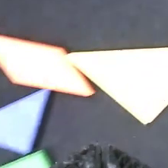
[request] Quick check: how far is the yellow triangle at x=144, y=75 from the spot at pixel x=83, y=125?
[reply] Approximately 54 millimeters.
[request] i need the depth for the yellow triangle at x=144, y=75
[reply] Roughly 231 millimeters.
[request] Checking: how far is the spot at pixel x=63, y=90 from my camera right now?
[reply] It's about 233 millimeters away.
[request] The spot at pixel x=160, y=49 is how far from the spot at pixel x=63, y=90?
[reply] My estimate is 70 millimeters.
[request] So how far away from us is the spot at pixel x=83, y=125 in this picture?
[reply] 239 millimeters, roughly.
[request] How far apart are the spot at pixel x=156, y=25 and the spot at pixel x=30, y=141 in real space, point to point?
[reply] About 115 millimeters, straight-line.
